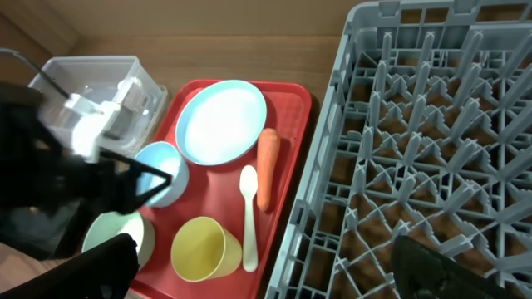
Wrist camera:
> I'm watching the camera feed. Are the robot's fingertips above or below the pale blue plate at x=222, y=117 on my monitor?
In the picture, the robot's fingertips are below the pale blue plate at x=222, y=117.
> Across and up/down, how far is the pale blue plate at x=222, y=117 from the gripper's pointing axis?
The alignment correction needed for the pale blue plate at x=222, y=117 in the tool frame is 8.3 centimeters left and 9.1 centimeters down.
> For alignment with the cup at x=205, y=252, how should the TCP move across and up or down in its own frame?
To center the cup at x=205, y=252 on the tool axis, the gripper moves 8.1 centimeters left and 21.5 centimeters down.
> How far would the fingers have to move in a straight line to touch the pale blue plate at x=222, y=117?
The fingertips are 44.6 centimeters from the pale blue plate at x=222, y=117.
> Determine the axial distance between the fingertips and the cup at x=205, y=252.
20.7 centimeters more.
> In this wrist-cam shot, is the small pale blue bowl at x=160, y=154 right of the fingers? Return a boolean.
False
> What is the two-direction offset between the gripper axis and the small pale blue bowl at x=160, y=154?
Aligning the claw with the small pale blue bowl at x=160, y=154 in the gripper's frame takes 19.5 centimeters left and 14.6 centimeters down.
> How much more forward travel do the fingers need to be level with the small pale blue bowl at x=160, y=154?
37.7 centimeters or so.
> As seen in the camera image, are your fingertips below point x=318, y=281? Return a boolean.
False.
